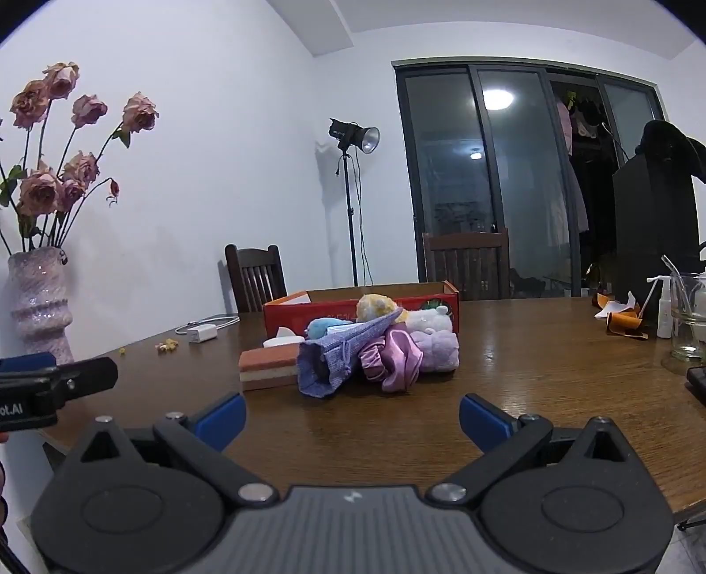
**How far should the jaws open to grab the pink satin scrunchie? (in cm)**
5.9

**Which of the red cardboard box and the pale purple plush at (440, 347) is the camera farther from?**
red cardboard box

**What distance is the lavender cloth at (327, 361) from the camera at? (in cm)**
30.3

